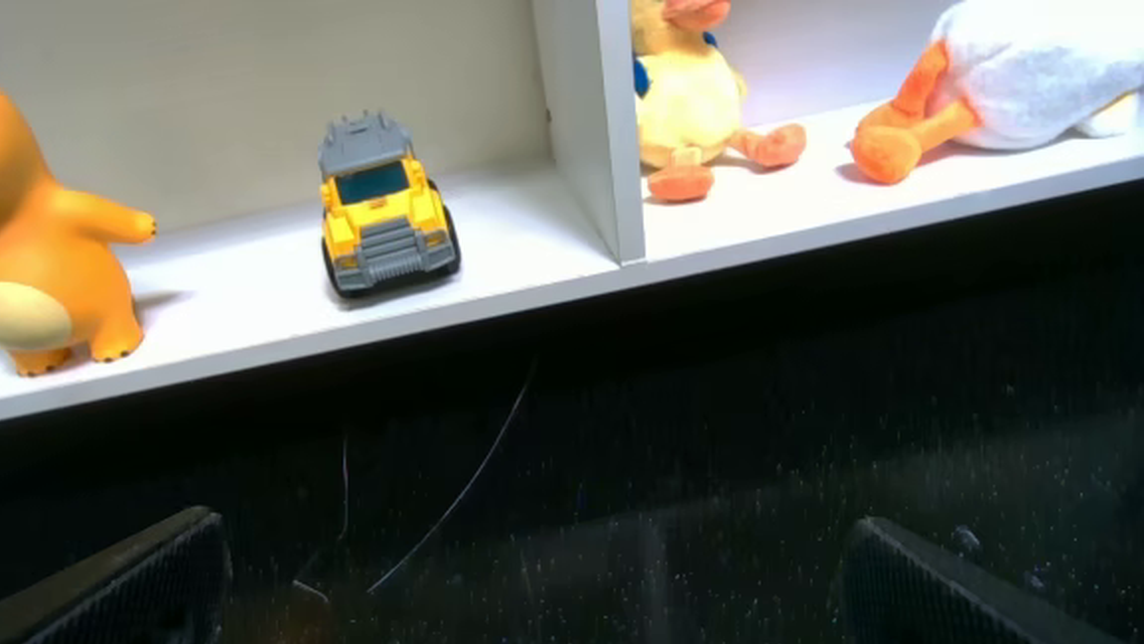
With col = 1 - int(2 * x / width), which index would the orange plush toy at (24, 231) get, column 1 or column 0?
A: column 1
B: column 0
A
For someone standing behind the camera and looking the same way, is the orange plush toy to their right or left?
A: left
B: right
A
Which border of the frame, right or left, lies nearest the truck?
A: left
B: right
A
Should a rope on the truck be pulled rightwards to centre it in the frame?
A: no
B: yes
B
